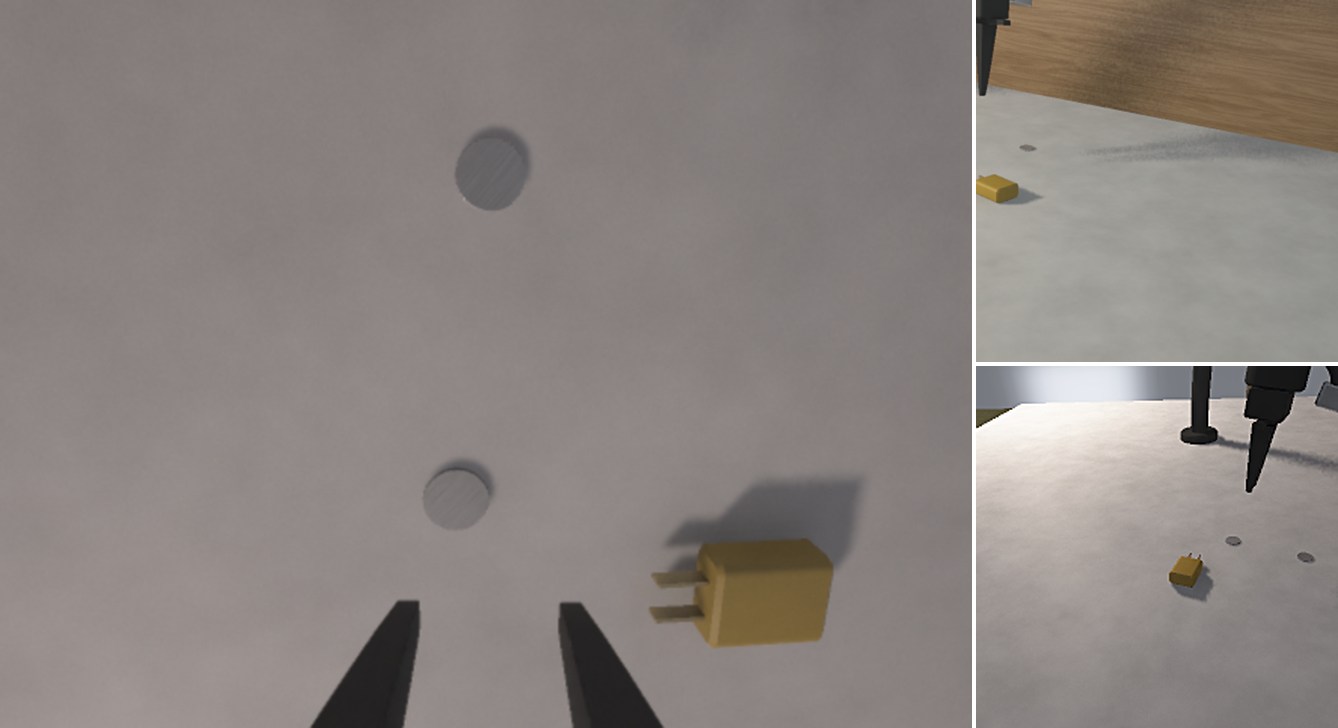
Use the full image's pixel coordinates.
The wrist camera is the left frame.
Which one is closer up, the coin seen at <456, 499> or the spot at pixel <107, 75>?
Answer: It looks like the spot at pixel <107, 75> is nearer.
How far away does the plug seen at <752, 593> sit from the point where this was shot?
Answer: Maybe 19.5 centimetres.
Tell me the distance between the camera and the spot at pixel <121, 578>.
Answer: It's about 19.0 centimetres away.
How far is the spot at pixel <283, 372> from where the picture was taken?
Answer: Its depth is about 18.0 centimetres.
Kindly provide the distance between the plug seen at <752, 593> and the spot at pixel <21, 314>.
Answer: Estimated: 22.5 centimetres.
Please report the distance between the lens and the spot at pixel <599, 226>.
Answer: Roughly 17.8 centimetres from the viewpoint.
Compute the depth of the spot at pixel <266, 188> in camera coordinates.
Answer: The camera is 16.7 centimetres from the spot at pixel <266, 188>.
